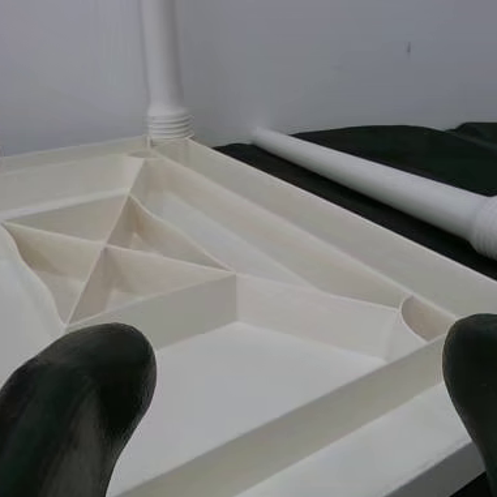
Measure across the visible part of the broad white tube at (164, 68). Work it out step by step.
Real span ≈ 3.5 cm
Edges: (146, 70), (179, 68)
Span in pixels = √((179 - 146)² + (70 - 68)²) = 33 px
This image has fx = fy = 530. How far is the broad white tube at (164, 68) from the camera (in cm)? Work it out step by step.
Distance from the camera = focal length × real span / span in pixels = 530 × 3.5 / 33 = 56.2 cm
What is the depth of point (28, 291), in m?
0.322
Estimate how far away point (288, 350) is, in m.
0.295
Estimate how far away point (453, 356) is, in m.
0.098
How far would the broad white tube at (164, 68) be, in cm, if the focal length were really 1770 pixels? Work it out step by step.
Distance from the camera = focal length × real span / span in pixels = 1770 × 3.5 / 33 = 187.7 cm
